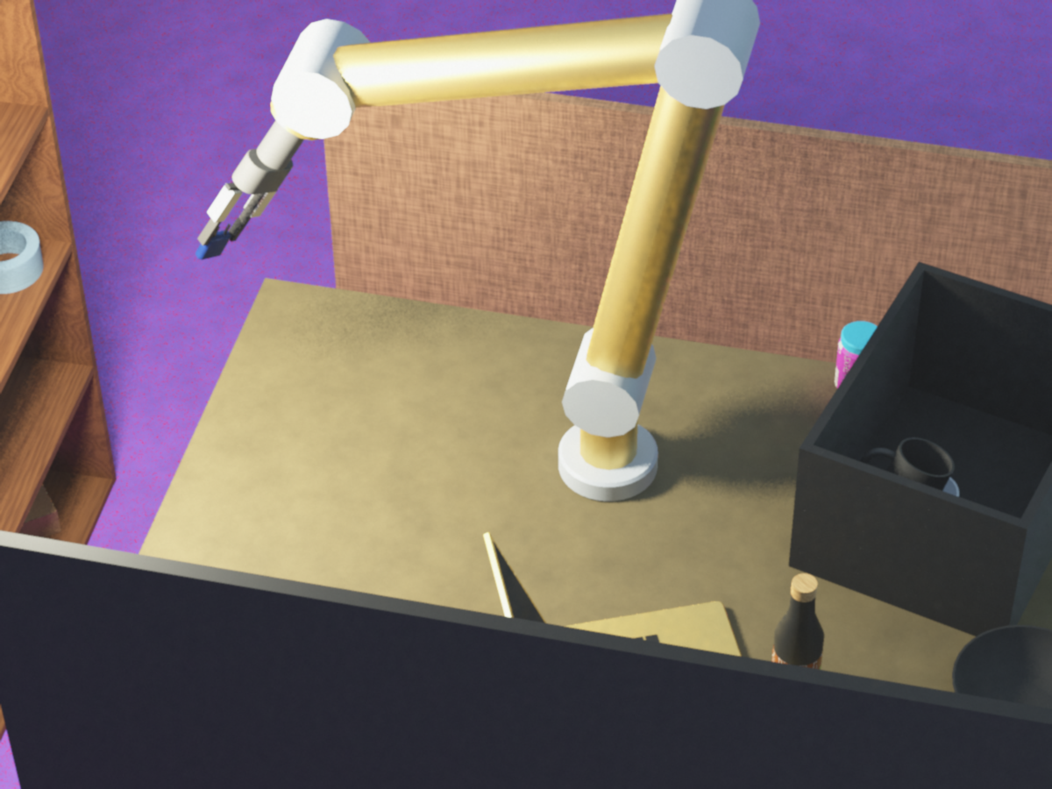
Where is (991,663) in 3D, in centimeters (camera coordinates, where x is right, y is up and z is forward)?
(58.3, -33.7, 320.2)

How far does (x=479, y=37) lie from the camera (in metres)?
3.067

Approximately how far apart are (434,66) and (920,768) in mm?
1028

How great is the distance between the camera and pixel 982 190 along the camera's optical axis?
12.437 feet

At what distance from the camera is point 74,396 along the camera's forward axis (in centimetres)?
407.8

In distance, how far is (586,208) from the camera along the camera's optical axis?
157.09 inches

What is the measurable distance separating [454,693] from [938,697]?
0.525 meters

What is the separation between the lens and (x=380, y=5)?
531.2cm

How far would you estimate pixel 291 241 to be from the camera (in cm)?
477.3

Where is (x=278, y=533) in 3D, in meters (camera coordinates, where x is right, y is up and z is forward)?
(-0.329, -0.185, 3.397)

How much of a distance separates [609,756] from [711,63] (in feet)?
2.588

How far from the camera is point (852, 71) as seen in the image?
513.5 centimetres

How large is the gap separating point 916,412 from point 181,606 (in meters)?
1.215

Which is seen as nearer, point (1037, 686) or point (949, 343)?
point (1037, 686)

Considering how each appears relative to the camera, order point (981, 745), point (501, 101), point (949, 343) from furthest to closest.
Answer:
point (501, 101) → point (949, 343) → point (981, 745)

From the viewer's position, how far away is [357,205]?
409.6cm

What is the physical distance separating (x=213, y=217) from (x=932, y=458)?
0.978 metres

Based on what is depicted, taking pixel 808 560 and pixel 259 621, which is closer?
pixel 259 621

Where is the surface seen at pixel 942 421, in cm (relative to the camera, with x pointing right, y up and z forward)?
(57.7, -3.7, 353.4)

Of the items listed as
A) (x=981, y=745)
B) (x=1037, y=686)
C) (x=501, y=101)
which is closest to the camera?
(x=981, y=745)

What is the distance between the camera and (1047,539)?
3.264 meters

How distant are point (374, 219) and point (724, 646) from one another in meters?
1.170
